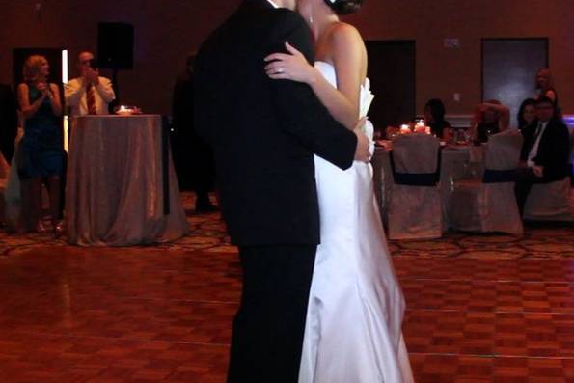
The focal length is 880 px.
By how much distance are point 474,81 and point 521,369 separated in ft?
26.6

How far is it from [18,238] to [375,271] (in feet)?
16.6

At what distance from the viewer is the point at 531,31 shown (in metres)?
10.7

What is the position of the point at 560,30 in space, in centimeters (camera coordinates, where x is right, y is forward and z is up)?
(337, 1068, 198)

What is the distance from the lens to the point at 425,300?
176 inches

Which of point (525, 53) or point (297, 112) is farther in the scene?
point (525, 53)

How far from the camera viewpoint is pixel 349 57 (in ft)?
7.81

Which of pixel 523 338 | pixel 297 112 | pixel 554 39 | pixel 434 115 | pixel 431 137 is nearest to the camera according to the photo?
pixel 297 112

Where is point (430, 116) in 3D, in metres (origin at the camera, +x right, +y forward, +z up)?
(1.43, 8.72, 0.75)

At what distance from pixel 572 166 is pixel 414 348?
295 inches

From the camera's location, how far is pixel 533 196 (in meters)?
7.37

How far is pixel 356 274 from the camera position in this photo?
93.0 inches

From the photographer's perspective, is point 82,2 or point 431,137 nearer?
point 431,137

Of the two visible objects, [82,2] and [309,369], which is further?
[82,2]

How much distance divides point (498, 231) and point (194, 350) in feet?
12.5

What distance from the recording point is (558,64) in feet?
35.1

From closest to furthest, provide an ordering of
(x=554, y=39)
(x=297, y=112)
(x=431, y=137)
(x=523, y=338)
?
(x=297, y=112)
(x=523, y=338)
(x=431, y=137)
(x=554, y=39)

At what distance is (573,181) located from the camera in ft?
35.0

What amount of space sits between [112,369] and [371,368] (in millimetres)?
1355

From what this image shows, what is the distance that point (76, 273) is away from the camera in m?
5.36

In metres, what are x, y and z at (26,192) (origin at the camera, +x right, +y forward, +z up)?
(-2.12, 7.29, -0.01)

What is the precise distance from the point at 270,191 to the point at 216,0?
9.61 meters

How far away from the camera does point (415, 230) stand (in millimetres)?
6690
